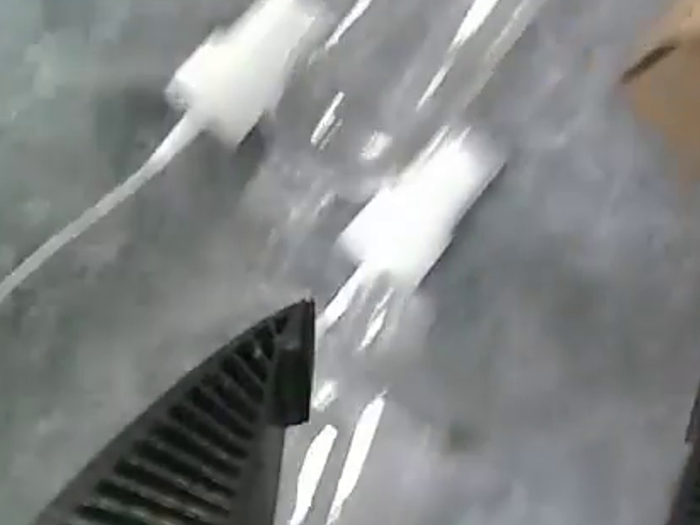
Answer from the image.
[request] From the camera, how far is pixel (439, 333)? Use meters.
[reply] 0.201
[request] From this vantage point, how far off is pixel (639, 248)? Use meters.
[reply] 0.198
[request] For this image, determine the depth of pixel (632, 145). Use meters.
[reply] 0.198
[request] How far does the camera sit from pixel (626, 4)? Use meters.
[reply] 0.198
[request] Report the depth value at pixel (101, 68). Use meters.
[reply] 0.204
